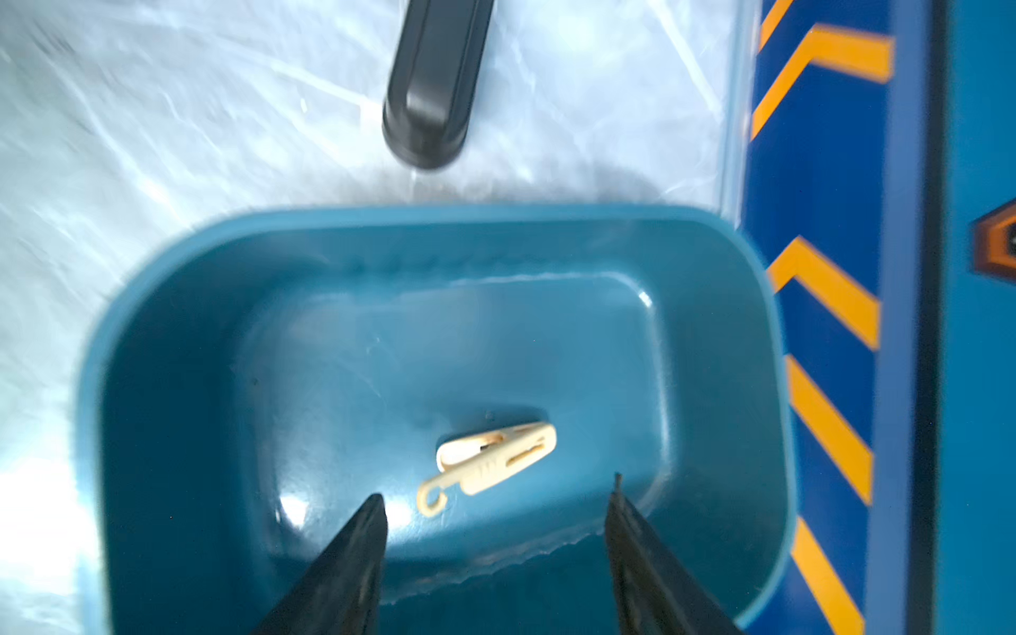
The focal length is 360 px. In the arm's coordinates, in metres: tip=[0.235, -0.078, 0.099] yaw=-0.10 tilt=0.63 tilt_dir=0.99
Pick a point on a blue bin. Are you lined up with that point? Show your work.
Blue bin: pixel (319, 340)
Spot straight below the gripper: (444, 433)
Error right in the picture ≈ -0.059 m
Error up in the picture ≈ 0.042 m
Picture right, in the arm's axes = (cos(yaw), sin(yaw)) = (cos(-0.10), sin(-0.10)) = (0.995, -0.100)
Picture up, in the arm's axes = (-sin(yaw), cos(yaw)) = (0.100, 0.995)
Move = error right × picture right + error up × picture up = -0.059 × (0.995, -0.100) + 0.042 × (0.100, 0.995) = (-0.055, 0.048) m
New position = tip + move = (0.235, -0.078) + (-0.055, 0.048) = (0.180, -0.030) m
Length of the move = √((-0.055)² + 0.048²) = 0.073 m
Lined up (within 0.02 m)? 0.073 ≥ 0.02, so no
